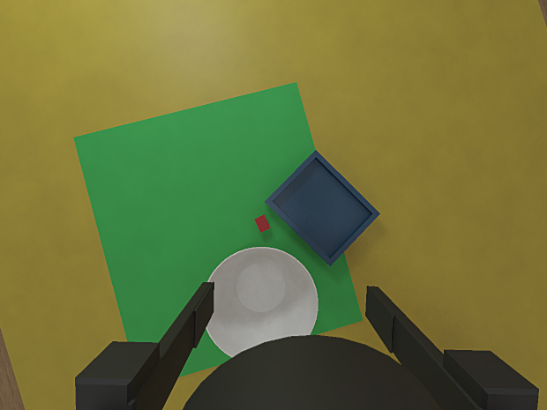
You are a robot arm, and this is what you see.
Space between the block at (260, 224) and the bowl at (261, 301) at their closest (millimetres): 36 mm
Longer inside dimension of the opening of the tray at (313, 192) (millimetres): 126 mm
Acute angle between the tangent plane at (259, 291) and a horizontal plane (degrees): 0 deg
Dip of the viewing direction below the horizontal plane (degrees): 88 deg
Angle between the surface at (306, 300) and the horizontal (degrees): 67 deg
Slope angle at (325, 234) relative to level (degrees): 0 deg
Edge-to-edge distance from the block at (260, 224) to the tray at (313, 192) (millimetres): 15 mm
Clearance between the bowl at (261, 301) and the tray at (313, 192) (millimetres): 43 mm
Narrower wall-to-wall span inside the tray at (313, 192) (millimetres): 98 mm
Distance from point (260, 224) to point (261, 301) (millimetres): 121 mm
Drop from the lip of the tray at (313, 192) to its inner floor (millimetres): 11 mm
